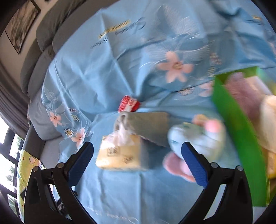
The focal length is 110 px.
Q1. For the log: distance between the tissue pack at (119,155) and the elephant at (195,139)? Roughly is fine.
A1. about 146 mm

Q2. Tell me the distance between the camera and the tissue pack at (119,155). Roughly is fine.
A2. about 201 mm

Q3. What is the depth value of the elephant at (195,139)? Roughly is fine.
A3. about 149 mm

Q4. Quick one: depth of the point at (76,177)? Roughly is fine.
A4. about 63 mm

